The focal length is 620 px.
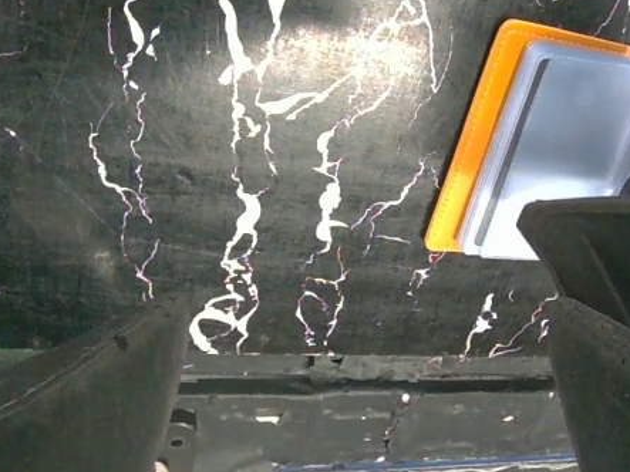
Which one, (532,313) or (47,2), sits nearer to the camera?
(47,2)

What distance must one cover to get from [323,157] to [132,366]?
0.142m

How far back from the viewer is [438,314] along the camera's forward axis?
307mm

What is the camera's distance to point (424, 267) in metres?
0.288

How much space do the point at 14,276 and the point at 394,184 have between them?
15.8 cm

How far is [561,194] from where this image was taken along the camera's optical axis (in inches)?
10.25

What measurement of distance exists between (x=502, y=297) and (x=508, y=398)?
89 mm

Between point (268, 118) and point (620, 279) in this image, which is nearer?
point (620, 279)

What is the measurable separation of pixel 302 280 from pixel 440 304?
0.073 meters

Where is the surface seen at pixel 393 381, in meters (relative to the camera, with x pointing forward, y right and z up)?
(0.340, 0.044, -0.081)

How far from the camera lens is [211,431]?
334 millimetres

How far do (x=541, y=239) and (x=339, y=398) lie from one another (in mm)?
161

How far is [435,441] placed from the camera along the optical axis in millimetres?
375

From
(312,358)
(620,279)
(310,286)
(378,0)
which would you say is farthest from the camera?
(312,358)

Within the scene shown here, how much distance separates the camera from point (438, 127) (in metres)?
0.247

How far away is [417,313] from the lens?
0.305 metres

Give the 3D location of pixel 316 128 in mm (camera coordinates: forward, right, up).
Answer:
(239, 1, 41)

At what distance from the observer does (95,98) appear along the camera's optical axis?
0.724ft

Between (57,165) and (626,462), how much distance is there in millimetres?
208

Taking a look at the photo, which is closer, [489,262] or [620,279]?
[620,279]

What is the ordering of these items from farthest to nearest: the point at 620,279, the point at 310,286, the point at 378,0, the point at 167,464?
the point at 167,464 → the point at 310,286 → the point at 378,0 → the point at 620,279

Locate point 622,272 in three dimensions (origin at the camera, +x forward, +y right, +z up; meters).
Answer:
(0.191, 0.100, -0.012)

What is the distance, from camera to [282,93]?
22.9 cm
